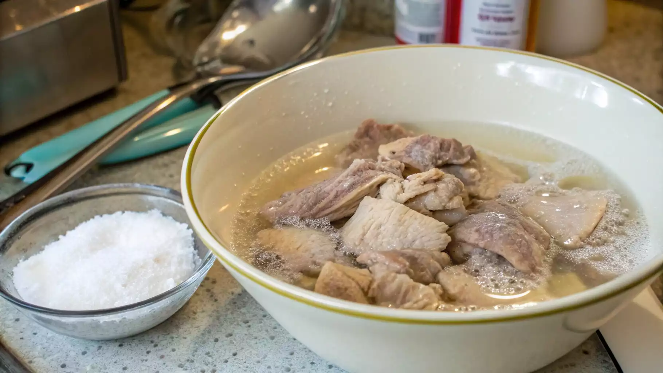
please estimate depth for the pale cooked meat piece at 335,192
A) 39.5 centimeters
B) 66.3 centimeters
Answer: A) 39.5 centimeters
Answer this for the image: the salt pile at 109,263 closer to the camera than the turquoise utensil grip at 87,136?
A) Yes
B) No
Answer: A) Yes
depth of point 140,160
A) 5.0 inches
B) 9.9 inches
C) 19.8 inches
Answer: C) 19.8 inches
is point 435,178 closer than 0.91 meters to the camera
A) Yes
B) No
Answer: A) Yes
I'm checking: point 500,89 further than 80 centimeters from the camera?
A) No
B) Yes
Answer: A) No
